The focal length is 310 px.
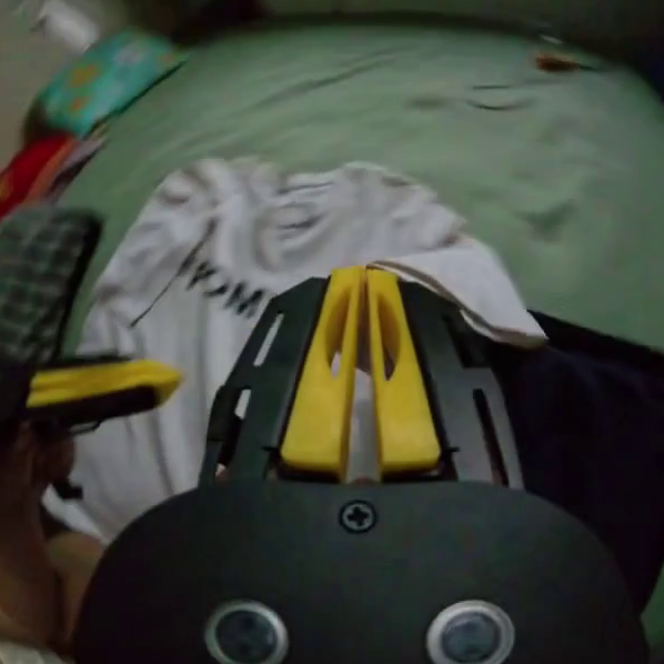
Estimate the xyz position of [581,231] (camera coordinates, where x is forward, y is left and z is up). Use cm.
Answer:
(39.7, -42.1, 15.7)

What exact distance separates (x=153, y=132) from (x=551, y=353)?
1.130m

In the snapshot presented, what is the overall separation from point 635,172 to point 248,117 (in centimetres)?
97.2

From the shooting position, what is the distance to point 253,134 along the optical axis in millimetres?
635

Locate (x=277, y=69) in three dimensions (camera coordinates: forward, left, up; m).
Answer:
(0.791, 0.214, 0.853)

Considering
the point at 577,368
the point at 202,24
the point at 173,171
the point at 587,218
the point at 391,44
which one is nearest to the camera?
the point at 577,368

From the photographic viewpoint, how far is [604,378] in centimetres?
25.2

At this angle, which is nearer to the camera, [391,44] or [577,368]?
[577,368]

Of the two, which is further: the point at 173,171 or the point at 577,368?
the point at 173,171

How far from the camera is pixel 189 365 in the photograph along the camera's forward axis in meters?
0.456

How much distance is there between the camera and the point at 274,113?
2.182 feet

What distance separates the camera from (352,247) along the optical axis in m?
0.463

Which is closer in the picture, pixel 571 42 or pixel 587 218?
pixel 587 218

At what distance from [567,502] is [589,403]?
0.101 metres

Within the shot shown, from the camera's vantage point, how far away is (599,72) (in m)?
0.560

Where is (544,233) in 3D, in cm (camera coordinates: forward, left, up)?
(41.0, -34.5, 15.1)

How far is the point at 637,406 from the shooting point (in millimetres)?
237

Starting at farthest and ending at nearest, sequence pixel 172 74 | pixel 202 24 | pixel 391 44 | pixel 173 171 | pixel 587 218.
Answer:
pixel 202 24, pixel 172 74, pixel 391 44, pixel 173 171, pixel 587 218

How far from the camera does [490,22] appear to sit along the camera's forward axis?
78.9 centimetres

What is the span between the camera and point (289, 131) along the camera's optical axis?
61.9cm

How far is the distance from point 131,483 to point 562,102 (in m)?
1.257

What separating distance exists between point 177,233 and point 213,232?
77mm

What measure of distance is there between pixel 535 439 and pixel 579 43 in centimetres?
160.8
